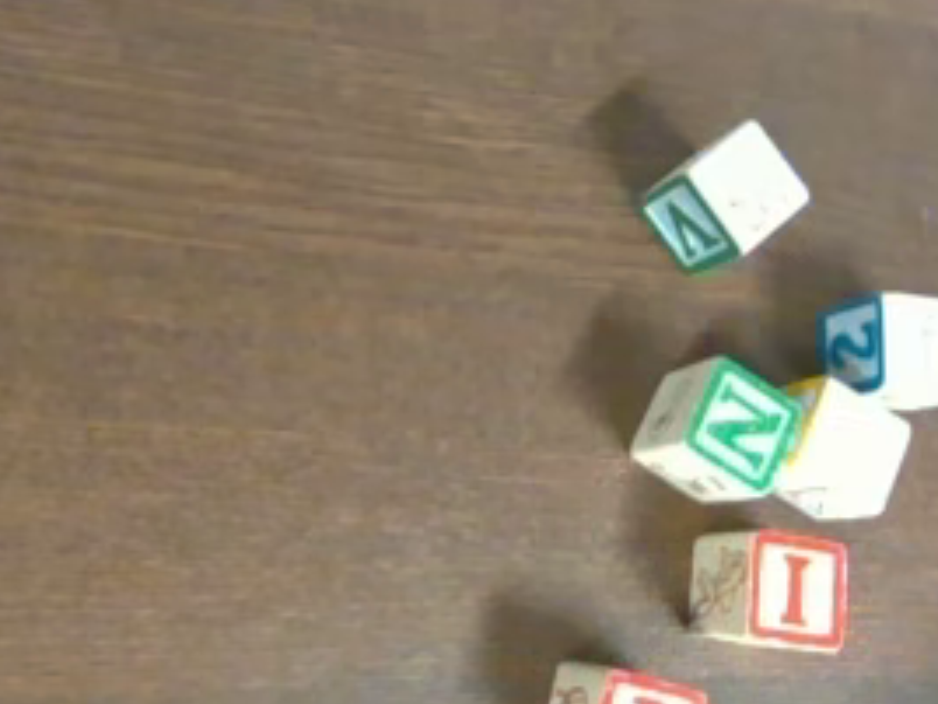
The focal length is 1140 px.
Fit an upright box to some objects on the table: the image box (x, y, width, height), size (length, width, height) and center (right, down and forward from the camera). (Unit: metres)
- wooden letter block: [690, 529, 157, 126], [0.032, 0.032, 0.031], [0.083, 0.070, 0.343] m
- wooden letter block: [630, 357, 172, 147], [0.034, 0.032, 0.032], [0.069, 0.025, 0.346] m
- wooden letter block: [777, 375, 133, 147], [0.035, 0.034, 0.032], [0.103, 0.032, 0.358] m
- wooden letter block: [640, 119, 168, 154], [0.033, 0.032, 0.032], [0.074, -0.045, 0.364] m

